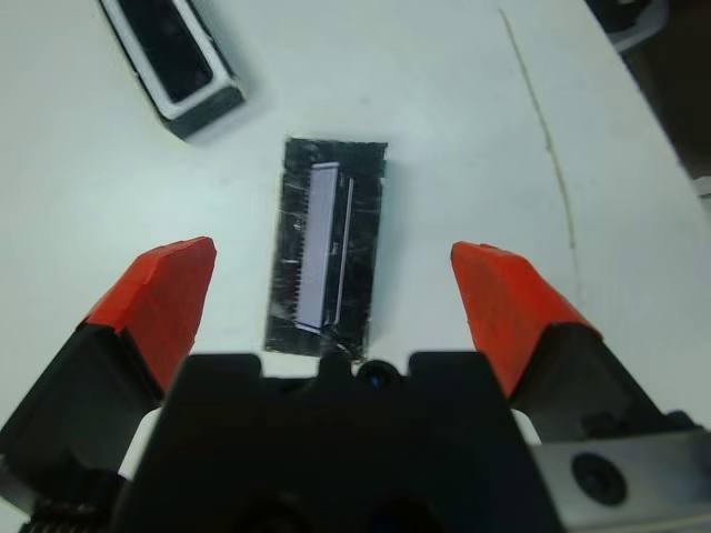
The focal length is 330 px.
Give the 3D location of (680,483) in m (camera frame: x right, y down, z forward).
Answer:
(0.047, 0.028, 0.043)

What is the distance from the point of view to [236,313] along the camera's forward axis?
7.99 inches

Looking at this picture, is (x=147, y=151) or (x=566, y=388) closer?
(x=566, y=388)

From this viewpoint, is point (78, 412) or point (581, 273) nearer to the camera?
point (78, 412)

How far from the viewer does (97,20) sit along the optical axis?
21.4 cm

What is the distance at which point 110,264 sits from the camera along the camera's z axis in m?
0.212

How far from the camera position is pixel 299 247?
0.177 m

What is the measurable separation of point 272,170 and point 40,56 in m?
0.185

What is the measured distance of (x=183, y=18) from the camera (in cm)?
18.2

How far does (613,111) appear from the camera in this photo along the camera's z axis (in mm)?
181

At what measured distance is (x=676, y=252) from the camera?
0.179m

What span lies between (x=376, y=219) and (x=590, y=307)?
0.422ft

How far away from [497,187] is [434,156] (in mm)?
39

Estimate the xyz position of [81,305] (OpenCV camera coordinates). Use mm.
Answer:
(-162, 17, 213)

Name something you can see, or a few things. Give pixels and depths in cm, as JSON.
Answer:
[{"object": "lid", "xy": [328, 250], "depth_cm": 17.4}]

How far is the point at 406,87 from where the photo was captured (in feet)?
0.632

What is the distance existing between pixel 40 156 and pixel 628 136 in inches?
14.15
